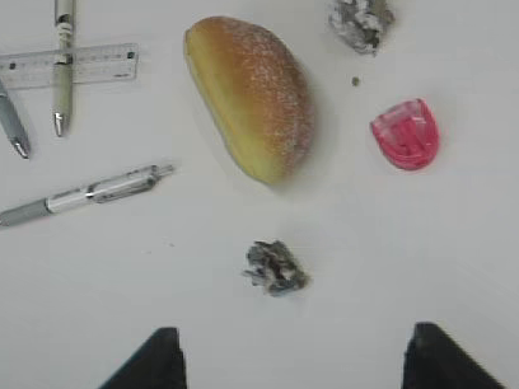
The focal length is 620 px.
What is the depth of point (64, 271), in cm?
44.0
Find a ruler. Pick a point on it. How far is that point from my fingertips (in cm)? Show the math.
Where the fingertips would meet: pixel (290, 343), depth ≈ 12.1 cm
Ruler: pixel (99, 64), depth ≈ 45.8 cm
Ahead = object depth - fingertip depth = 45.8 - 12.1 = 33.7 cm
Right of the fingertips ≈ -14.2 cm
Down from the fingertips ≈ -13.3 cm
Distance = √(ahead² + right² + down²) = √(33.7² + (-14.2)² + (-13.3)²) = 38.9 cm
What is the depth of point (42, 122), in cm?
47.0
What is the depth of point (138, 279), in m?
0.423
